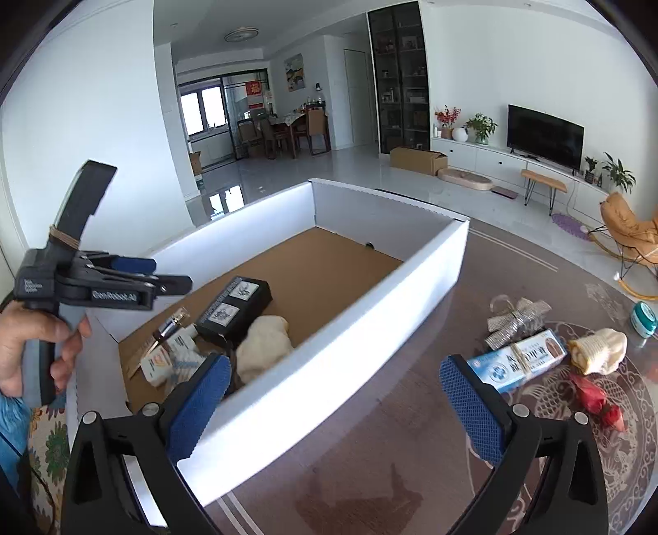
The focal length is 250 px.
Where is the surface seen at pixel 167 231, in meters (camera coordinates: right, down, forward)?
(-1.346, -0.412, 1.702)

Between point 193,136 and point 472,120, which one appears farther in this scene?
point 193,136

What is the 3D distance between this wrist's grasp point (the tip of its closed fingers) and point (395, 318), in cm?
10.7

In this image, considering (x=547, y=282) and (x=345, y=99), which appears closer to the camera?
(x=547, y=282)

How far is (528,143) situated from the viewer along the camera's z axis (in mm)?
1767

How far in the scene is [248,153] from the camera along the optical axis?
4601 millimetres

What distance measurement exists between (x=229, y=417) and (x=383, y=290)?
0.464ft

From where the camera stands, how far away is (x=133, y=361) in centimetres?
26.4

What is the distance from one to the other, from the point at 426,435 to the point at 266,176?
11.756ft

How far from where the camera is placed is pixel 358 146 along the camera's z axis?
4188mm

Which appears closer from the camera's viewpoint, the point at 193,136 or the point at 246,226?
the point at 246,226

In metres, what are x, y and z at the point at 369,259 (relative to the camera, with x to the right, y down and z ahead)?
(0.058, -0.036, 0.400)

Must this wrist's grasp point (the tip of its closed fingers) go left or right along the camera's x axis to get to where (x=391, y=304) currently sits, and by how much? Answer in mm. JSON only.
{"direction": "right", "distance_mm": 46}

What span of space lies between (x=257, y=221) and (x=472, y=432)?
0.42 m

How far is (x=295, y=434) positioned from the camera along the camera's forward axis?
0.18 meters

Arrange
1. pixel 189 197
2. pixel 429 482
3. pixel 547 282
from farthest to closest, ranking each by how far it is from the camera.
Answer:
pixel 189 197 → pixel 547 282 → pixel 429 482

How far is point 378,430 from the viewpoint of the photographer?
19.6cm

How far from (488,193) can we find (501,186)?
0.36 m

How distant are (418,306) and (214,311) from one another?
0.24 m

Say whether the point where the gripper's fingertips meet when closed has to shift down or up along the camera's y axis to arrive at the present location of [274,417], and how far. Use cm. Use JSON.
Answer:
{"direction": "down", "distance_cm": 5.5}

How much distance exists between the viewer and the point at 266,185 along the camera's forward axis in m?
2.83

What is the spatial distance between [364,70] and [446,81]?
7.671 feet

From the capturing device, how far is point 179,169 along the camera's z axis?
2.62 m

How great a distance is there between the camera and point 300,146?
13.837 ft

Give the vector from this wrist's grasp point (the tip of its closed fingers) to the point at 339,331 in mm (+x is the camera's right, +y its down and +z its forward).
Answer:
(3, -4, 36)

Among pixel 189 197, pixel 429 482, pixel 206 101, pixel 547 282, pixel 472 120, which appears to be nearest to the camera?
pixel 429 482

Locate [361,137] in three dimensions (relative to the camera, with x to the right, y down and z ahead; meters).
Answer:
(0.545, -2.785, 4.273)
